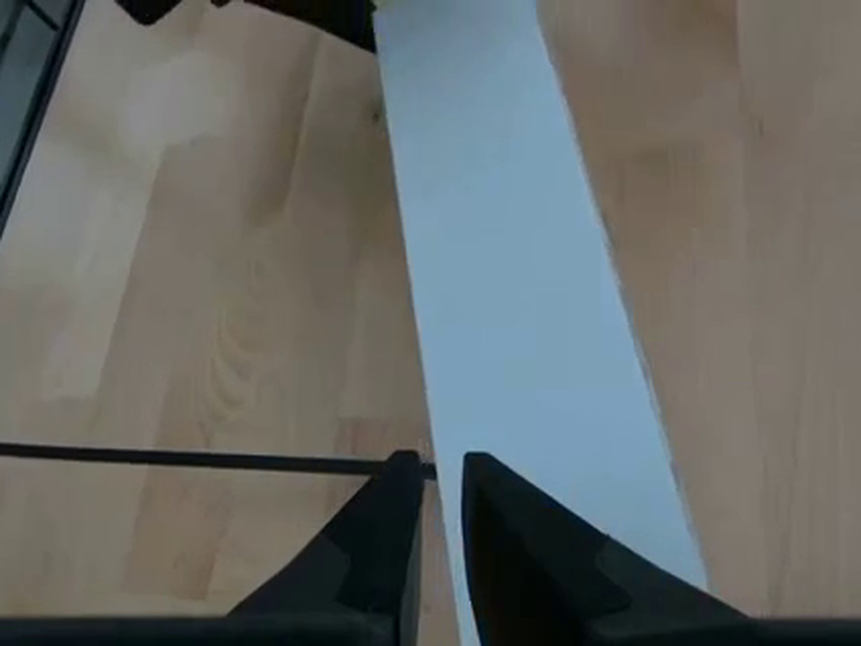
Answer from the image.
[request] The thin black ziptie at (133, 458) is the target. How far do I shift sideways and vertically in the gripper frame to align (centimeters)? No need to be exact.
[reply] The alignment correction needed for the thin black ziptie at (133, 458) in the gripper's frame is 12cm left and 9cm down.
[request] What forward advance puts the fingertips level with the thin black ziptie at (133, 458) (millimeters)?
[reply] Moving straight along its axis, the tool tip reaches the level of the thin black ziptie at (133, 458) after 175mm.
